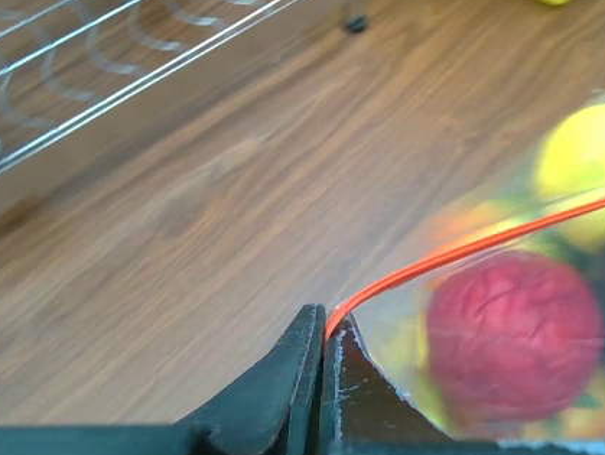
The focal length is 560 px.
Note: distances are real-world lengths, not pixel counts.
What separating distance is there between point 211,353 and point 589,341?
258 millimetres

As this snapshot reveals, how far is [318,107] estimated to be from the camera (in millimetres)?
476

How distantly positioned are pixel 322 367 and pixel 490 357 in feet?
0.332

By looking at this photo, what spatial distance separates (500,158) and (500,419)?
290mm

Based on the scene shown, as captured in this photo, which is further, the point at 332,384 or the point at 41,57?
the point at 41,57

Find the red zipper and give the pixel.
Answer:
(537, 226)

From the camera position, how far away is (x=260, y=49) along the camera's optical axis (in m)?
0.448

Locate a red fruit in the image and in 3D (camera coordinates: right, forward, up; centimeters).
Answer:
(516,331), at (7.2, 18.4, -3.5)

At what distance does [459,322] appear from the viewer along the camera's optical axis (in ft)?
0.630

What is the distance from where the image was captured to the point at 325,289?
1.303 ft

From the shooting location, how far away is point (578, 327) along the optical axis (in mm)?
182

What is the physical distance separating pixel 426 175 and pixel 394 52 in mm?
133

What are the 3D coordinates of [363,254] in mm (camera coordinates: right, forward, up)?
(45, 408, -20)

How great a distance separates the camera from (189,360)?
38.1 cm

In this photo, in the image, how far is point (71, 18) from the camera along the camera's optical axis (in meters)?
0.538

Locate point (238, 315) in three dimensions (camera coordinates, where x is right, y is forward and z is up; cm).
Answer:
(-4.3, 39.3, -6.1)

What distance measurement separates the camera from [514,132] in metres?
0.451

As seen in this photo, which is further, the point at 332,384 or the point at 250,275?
the point at 250,275

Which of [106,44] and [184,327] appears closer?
[184,327]
